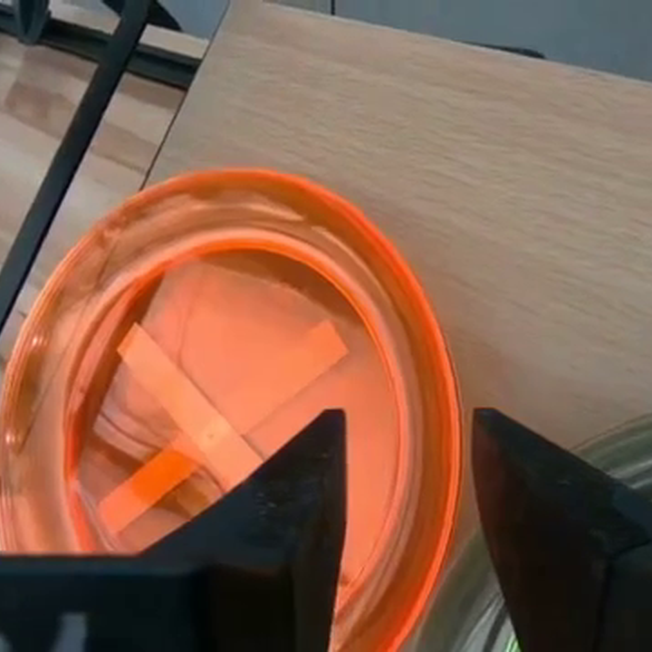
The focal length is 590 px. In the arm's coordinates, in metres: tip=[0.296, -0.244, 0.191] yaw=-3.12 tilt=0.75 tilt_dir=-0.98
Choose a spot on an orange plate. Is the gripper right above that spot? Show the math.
Orange plate: at (232, 314)
Spot straight below the gripper: (465, 442)
Gap right in the picture ≈ -0.073 m
Gap up in the picture ≈ 0.042 m
Picture right, in the arm's axes = (cos(yaw), sin(yaw)) = (cos(-3.12), sin(-3.12)) = (-1.000, -0.022)
Picture up, in the arm's axes = (-sin(yaw), cos(yaw)) = (0.022, -1.000)
Move = gap right × picture right + gap up × picture up = -0.073 × (-1.000, -0.022) + 0.042 × (0.022, -1.000) = (0.074, -0.040) m
Target = tip + move = (0.296, -0.244) + (0.074, -0.040) = (0.370, -0.284) m
Distance to move = √(0.074² + (-0.040)²) = 0.084 m
Lined up (within 0.02 m)? 0.084 ≥ 0.02, so no
